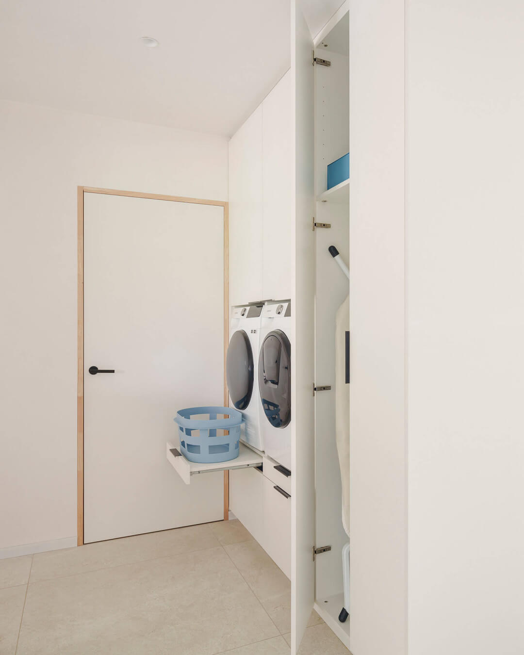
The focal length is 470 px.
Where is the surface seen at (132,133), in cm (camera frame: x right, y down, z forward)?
(-81, -122, 296)

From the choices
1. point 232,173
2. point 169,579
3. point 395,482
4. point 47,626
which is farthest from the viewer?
point 232,173

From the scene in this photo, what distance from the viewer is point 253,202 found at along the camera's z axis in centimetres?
276

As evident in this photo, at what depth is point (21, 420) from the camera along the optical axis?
2701 mm

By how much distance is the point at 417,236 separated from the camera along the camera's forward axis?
127cm

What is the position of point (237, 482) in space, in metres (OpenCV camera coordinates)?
(-0.16, 0.99, 3.03)

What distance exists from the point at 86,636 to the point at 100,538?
93 cm

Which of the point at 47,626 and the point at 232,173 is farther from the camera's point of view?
the point at 232,173

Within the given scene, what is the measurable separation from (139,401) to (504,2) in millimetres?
2575

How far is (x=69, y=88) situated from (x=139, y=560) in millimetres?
2607

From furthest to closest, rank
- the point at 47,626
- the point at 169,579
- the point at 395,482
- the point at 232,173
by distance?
the point at 232,173 → the point at 169,579 → the point at 47,626 → the point at 395,482

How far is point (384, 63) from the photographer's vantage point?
4.50 feet

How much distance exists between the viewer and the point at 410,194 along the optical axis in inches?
49.9

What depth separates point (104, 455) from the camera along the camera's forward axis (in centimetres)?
287

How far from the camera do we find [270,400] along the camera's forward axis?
2293 mm

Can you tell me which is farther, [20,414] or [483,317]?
[20,414]

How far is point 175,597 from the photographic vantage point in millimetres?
2242

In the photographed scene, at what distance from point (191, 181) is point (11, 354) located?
1.53m

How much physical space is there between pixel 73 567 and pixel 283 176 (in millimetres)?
2346

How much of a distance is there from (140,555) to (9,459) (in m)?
0.92

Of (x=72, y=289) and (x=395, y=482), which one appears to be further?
(x=72, y=289)

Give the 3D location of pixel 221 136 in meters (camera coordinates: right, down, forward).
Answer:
(-0.27, -1.28, 3.16)

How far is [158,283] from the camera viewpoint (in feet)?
9.89
